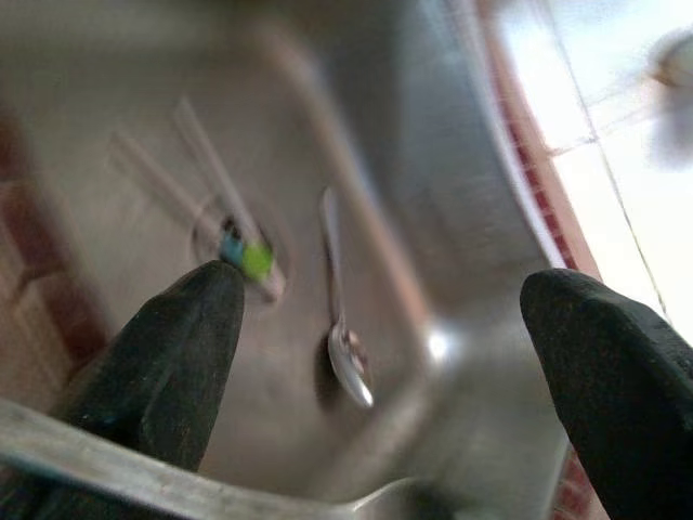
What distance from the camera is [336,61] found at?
0.366m

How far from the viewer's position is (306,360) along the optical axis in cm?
32.3

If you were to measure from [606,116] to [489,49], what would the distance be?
0.113 metres

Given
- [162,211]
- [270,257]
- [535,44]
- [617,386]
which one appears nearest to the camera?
[617,386]

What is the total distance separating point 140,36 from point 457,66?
223 mm

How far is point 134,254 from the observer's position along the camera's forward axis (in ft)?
0.848

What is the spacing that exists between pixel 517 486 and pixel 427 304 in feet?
0.564

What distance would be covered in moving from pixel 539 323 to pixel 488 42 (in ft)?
1.065

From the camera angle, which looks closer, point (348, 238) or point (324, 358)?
point (324, 358)

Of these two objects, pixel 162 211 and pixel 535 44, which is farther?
pixel 535 44

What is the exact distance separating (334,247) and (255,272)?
87 mm

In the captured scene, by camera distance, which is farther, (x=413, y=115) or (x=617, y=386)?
(x=413, y=115)

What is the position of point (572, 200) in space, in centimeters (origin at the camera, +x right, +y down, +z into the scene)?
(20.4, -5.0, 38.9)

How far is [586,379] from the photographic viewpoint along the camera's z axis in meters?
0.078

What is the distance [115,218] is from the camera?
0.257 meters

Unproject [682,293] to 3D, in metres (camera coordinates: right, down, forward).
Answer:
(0.289, 0.031, 0.369)

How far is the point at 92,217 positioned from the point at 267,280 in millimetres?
117

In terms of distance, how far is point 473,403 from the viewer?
34.0 centimetres

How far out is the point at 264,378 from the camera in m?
0.294

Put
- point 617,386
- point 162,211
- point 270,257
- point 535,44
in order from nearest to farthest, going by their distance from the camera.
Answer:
point 617,386, point 162,211, point 270,257, point 535,44

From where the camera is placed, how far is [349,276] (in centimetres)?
37.3

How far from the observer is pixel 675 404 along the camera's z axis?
0.191 feet

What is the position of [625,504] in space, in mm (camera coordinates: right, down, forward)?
(45, 40, 69)
